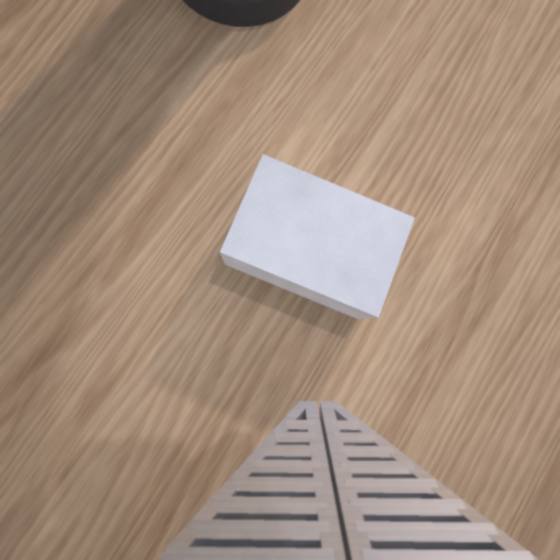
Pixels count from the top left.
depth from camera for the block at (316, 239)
181 mm
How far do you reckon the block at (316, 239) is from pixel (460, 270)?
97 mm
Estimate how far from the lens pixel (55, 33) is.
221 mm
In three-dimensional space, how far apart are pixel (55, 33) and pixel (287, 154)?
151 mm
